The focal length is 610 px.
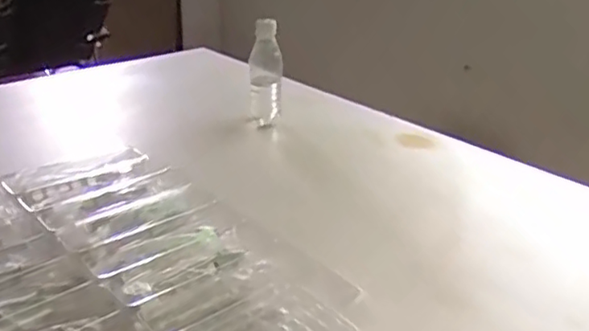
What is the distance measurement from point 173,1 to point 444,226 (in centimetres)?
232.4

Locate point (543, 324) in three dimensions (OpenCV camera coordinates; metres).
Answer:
(0.248, 0.158, 0.612)

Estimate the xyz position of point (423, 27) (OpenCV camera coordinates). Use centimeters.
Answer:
(36.7, -39.2, 174.6)

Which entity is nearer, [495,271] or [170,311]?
[170,311]

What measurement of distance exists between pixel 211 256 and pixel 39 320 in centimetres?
15.7

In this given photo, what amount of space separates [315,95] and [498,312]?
0.51 meters

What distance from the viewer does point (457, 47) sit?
69.31 inches

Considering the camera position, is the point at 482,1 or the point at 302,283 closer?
the point at 302,283

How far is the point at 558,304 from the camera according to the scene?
64.1cm

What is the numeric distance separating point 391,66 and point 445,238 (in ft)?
3.33

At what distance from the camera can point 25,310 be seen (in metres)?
0.51

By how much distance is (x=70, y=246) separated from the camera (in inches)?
22.85

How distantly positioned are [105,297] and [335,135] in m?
0.59

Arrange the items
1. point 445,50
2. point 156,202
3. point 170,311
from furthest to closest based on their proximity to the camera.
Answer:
point 445,50
point 156,202
point 170,311

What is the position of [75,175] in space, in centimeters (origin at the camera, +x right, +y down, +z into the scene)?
(-26.1, 1.2, 73.1)

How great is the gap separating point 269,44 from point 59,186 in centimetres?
39.3

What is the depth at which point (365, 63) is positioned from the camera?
1620mm

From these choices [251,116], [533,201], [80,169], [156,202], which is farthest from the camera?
[251,116]

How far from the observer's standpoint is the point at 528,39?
1942 millimetres

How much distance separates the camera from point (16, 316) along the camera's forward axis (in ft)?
1.64

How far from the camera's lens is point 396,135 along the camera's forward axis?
102.9cm

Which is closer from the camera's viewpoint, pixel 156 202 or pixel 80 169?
pixel 156 202

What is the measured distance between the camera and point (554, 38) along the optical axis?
1935 mm
